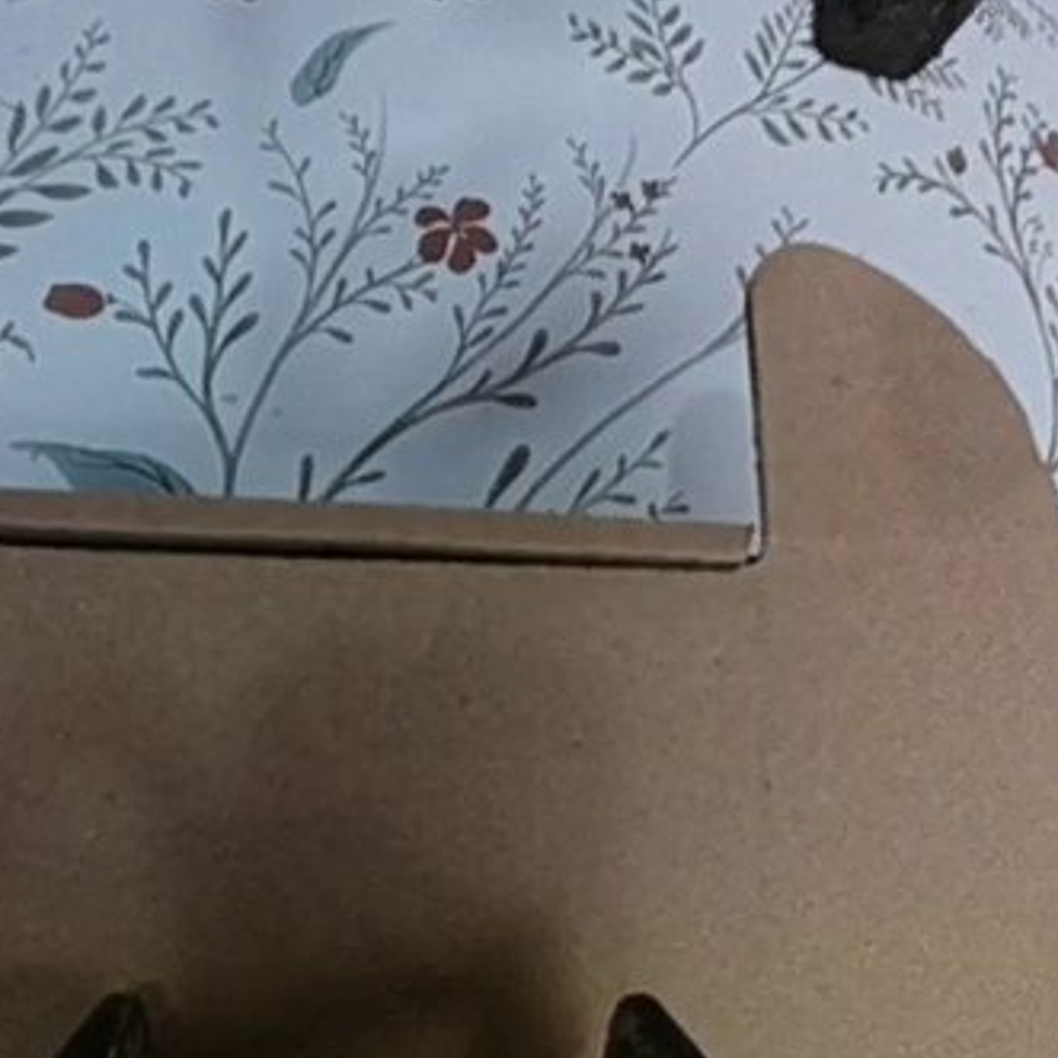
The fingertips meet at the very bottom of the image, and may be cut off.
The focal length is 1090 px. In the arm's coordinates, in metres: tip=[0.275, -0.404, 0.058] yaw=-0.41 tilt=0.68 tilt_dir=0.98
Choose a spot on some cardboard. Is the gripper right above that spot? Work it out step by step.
Cardboard: pixel (391, 787)
Spot straight below the gripper: (374, 1041)
Offset right in the picture: about 0.001 m
Offset up in the picture: about 0.025 m
Picture right, in the arm's axes = (cos(yaw), sin(yaw)) = (cos(-0.41), sin(-0.41)) = (0.917, -0.399)
Picture up, in the arm's axes = (-sin(yaw), cos(yaw)) = (0.399, 0.917)
Move = offset right * picture right + offset up * picture up = 0.001 * (0.917, -0.399) + 0.025 * (0.399, 0.917) = (0.011, 0.023) m
Goal = tip + move = (0.275, -0.404) + (0.011, 0.023) = (0.286, -0.381) m
Distance to move = sqrt(0.011^2 + 0.023^2) = 0.025 m
Lined up (within 0.02 m)? 0.025 >= 0.02, so no
